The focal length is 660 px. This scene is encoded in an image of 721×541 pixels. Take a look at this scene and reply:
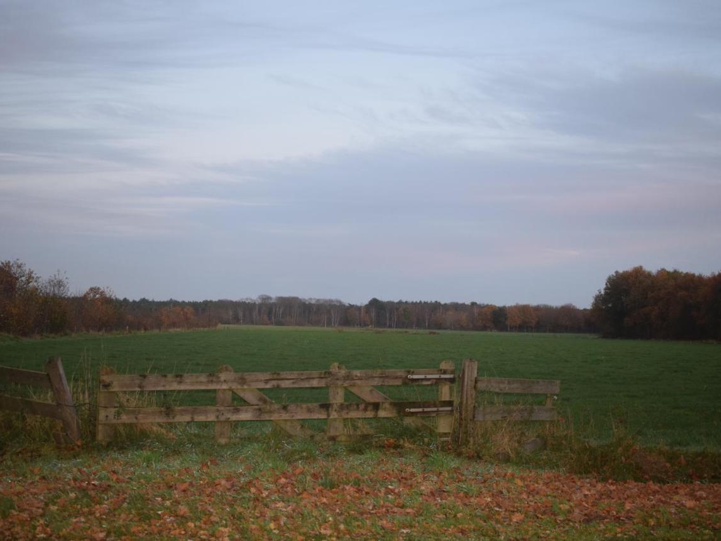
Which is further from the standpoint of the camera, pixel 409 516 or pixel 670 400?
pixel 670 400

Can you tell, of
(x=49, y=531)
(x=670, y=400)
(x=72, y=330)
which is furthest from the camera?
(x=72, y=330)

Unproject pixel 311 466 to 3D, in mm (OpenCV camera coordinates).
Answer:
(-718, 2882, 9674)

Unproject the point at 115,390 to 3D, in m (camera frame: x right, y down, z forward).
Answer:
(-3.98, 1.95, 10.69)

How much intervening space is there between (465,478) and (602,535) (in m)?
2.78

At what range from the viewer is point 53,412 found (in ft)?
34.7

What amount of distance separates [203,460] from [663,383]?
23.9 metres

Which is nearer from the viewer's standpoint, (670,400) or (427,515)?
(427,515)

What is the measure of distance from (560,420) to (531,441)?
3.64 ft

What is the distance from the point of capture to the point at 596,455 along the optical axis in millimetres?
11251

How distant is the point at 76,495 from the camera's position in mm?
7385

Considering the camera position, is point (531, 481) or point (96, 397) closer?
point (531, 481)

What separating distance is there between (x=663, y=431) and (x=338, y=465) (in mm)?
9536

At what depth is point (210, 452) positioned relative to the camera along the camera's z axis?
1048 centimetres

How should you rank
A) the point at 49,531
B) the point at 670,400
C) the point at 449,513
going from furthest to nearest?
the point at 670,400, the point at 449,513, the point at 49,531

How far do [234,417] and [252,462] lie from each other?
4.35 ft

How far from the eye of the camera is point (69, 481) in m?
7.95

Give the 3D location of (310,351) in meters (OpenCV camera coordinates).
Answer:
(-3.81, 6.13, 50.04)

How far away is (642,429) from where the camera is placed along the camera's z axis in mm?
15851

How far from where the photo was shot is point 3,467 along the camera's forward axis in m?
9.20

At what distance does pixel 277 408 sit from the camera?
11.1 m

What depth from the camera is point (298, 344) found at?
59580 millimetres

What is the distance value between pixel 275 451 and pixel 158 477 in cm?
243
